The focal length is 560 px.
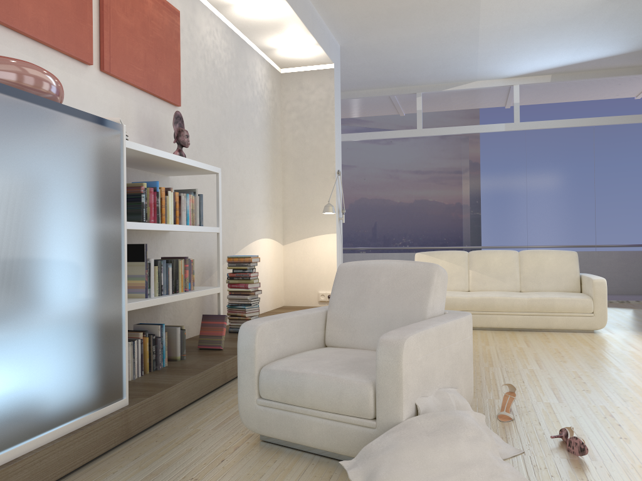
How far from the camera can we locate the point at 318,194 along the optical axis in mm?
7066

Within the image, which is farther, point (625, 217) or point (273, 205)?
point (625, 217)

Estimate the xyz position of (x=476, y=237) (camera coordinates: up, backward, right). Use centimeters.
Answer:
(6, -908, 253)

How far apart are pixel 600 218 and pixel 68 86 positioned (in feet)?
25.8

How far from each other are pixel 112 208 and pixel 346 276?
130cm

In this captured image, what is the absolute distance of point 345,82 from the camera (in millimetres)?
9024

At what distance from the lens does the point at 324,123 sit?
23.1 feet

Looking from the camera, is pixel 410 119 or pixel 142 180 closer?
pixel 142 180

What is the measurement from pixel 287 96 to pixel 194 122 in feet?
8.23

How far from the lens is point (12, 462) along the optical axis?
2.04m

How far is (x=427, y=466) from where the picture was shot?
6.68 ft

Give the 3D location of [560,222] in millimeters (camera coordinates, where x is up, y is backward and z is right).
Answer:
(281, -8740, 3770)

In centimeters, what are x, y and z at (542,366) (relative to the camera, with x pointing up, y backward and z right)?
(-96, -425, 169)

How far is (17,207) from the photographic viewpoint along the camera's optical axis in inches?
82.7

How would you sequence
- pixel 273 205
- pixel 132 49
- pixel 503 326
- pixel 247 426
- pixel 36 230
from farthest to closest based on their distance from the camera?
pixel 273 205 → pixel 503 326 → pixel 132 49 → pixel 247 426 → pixel 36 230

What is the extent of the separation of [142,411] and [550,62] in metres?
7.68

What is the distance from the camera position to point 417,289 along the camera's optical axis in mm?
2878

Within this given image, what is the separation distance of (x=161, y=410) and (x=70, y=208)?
4.07 feet

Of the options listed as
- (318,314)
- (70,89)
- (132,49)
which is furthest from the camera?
(132,49)

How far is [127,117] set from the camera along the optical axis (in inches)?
155

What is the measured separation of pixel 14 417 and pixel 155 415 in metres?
0.95

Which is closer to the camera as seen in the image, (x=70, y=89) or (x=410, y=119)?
(x=70, y=89)

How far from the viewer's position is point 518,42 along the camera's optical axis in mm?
7312
